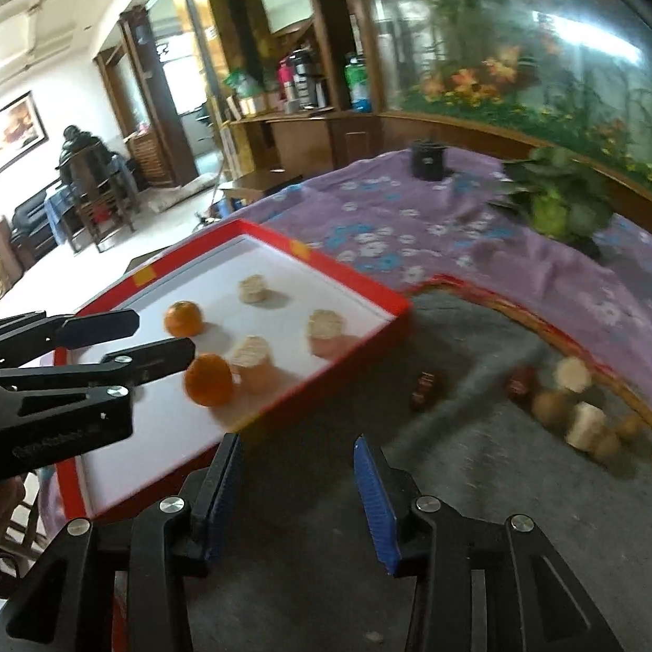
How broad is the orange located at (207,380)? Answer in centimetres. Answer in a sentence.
The physical width of the orange located at (207,380) comes out to 3.1 cm.
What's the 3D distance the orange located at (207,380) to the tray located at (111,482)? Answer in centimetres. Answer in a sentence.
A string stretched from the orange located at (207,380) to the tray located at (111,482) would measure 10.2 cm.
